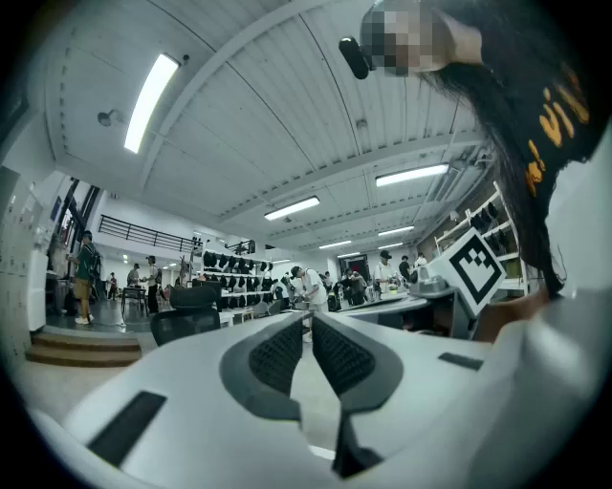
- Give me the range from the camera to the point at x=246, y=267. (Unit: m) Reply in plain English.
- The camera is 3.20 m from the point at x=246, y=267.
- Range to the point at x=275, y=244? (Unit: m) Reply in plain English.
- Roughly 4.77 m from the viewpoint.
- chair visible? Write 1 for yes and 0 for no.
- 1
